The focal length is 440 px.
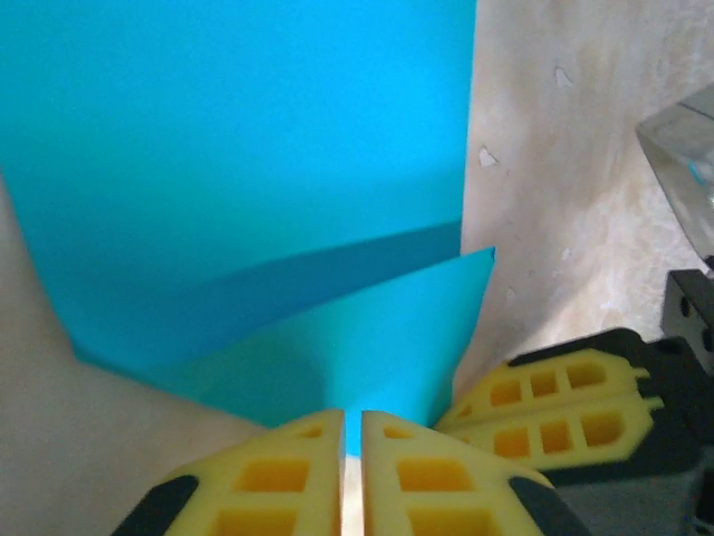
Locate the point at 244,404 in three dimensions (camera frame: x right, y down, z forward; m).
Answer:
(-0.021, 0.026, 0.086)

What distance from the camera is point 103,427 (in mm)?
71

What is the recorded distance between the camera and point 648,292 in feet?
1.01

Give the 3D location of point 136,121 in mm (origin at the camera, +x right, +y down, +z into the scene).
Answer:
(-31, -22, 63)

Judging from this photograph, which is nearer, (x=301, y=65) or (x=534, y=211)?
(x=301, y=65)

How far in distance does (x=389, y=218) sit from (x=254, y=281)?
0.126 ft

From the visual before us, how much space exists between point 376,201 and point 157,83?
0.171 ft

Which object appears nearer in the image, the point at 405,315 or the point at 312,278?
the point at 312,278

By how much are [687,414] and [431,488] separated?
0.07 m

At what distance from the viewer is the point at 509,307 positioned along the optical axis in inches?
6.39

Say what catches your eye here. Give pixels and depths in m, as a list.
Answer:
- beige marbled tabletop (580, 168): 0.181 m

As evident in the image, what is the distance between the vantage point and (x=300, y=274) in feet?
0.30

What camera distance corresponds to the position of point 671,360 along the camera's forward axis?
0.12 m

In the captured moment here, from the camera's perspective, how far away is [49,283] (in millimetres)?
61

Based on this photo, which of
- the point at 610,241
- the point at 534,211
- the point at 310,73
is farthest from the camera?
the point at 610,241

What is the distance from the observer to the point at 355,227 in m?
0.10

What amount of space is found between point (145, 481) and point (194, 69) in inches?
2.79

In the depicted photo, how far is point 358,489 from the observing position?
122 mm
